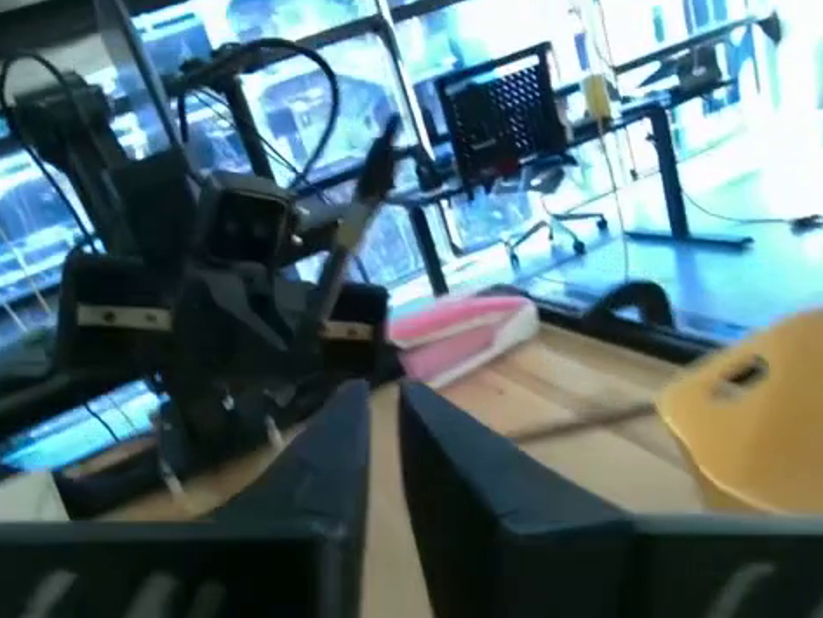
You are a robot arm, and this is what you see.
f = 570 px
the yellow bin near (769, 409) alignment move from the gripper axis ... right 0.234 m, down 0.109 m
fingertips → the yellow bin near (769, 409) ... 0.313 m
